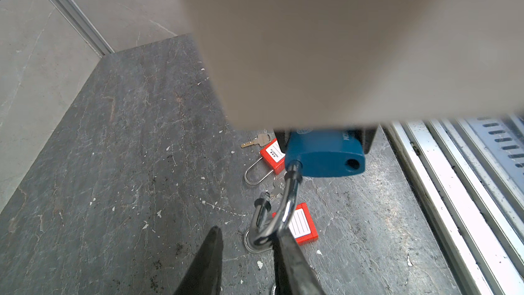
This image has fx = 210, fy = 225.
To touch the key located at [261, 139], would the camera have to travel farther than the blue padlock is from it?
yes
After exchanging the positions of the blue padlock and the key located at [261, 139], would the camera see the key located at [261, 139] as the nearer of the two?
yes
